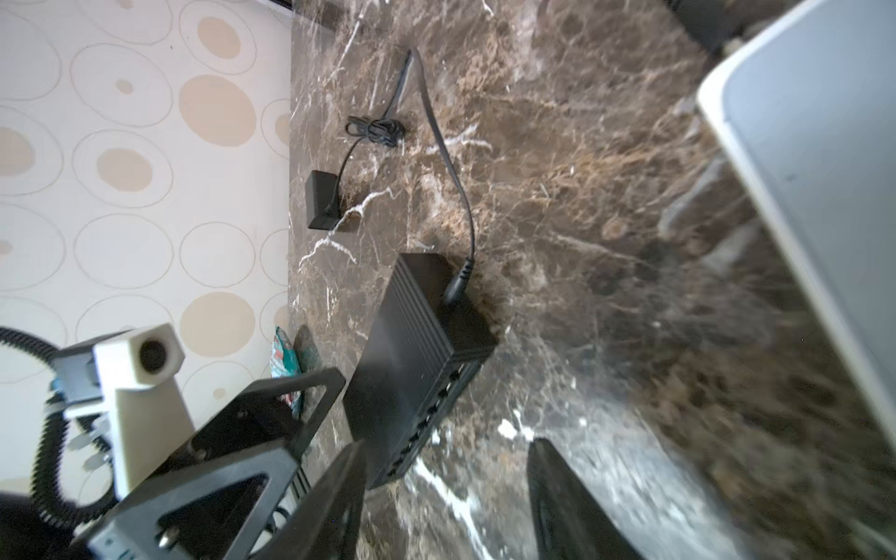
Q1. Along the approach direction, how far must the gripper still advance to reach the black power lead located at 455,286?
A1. Looks like 76 mm.

